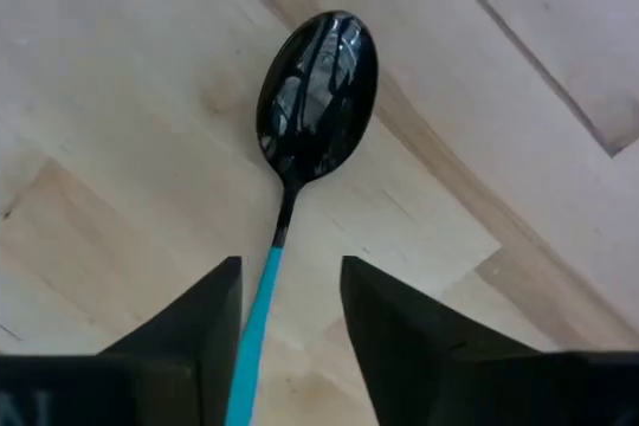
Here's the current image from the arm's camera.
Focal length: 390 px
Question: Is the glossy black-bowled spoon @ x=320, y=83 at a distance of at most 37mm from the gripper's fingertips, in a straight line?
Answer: No.

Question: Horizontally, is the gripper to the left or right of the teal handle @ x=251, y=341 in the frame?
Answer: Right.

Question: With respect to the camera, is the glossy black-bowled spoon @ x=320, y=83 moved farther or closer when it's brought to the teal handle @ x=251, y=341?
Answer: Farther.

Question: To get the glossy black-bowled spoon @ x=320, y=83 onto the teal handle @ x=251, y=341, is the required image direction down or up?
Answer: Down.

